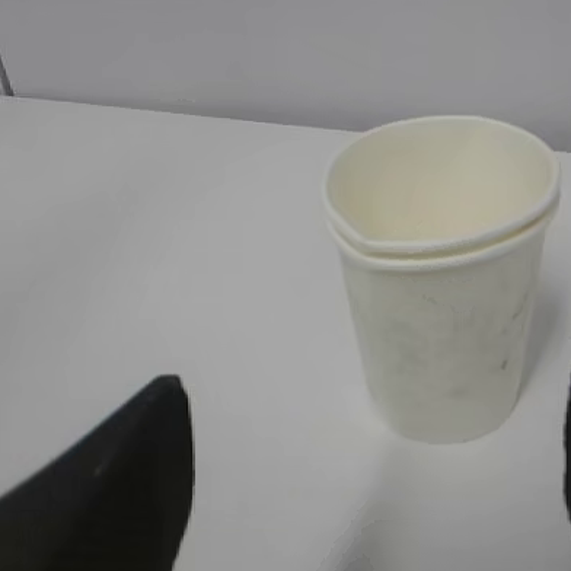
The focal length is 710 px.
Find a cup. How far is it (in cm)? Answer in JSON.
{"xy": [442, 203], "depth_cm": 24.2}
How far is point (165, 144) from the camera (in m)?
0.435
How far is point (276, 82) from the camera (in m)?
0.444
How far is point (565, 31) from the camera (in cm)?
36.8
